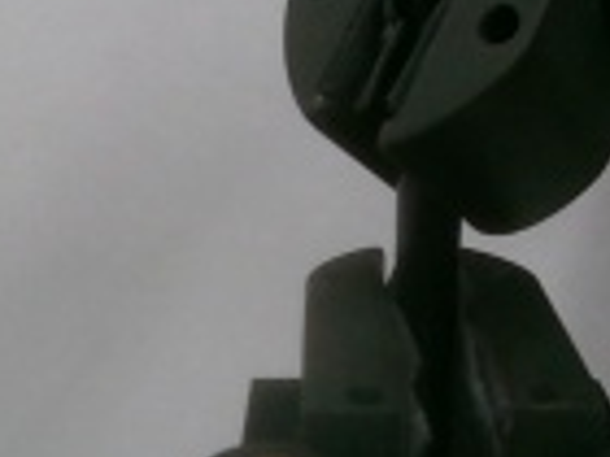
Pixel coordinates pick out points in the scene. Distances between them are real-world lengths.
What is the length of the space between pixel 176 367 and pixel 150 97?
0.380ft

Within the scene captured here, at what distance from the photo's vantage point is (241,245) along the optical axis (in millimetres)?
263

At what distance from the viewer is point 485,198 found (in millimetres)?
80

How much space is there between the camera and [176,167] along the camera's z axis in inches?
11.25

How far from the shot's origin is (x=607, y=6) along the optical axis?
77 millimetres

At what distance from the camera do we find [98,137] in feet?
0.966

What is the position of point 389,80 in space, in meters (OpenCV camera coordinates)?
(0.007, -0.012, 0.076)

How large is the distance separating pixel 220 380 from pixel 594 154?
15.7 cm

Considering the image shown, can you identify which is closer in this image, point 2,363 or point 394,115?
point 394,115

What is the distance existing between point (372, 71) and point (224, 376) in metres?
0.159

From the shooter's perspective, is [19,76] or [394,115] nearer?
[394,115]

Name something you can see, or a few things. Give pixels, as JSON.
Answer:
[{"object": "dark handle", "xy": [429, 241]}]

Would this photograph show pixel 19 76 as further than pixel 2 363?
Yes

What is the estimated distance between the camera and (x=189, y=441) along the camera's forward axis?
211 millimetres

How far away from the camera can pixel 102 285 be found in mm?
246

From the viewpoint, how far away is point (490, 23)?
0.227 feet

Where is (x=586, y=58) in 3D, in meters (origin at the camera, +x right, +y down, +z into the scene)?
(0.023, -0.014, 0.076)

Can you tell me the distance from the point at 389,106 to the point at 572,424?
1.11 inches
